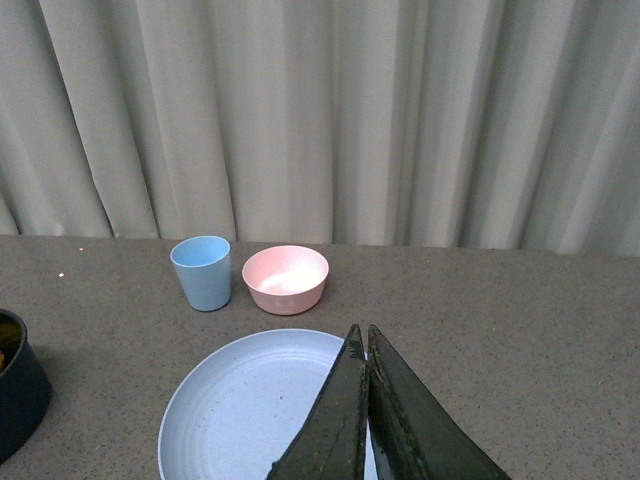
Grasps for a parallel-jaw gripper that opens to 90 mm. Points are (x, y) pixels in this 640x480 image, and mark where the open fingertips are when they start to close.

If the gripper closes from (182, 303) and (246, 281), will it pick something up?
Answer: No

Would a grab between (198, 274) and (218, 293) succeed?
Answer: Yes

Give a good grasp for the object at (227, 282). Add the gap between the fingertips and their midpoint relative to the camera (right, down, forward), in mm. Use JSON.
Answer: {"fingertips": [[176, 290], [238, 270]], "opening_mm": 83, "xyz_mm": [-146, 46, 520]}

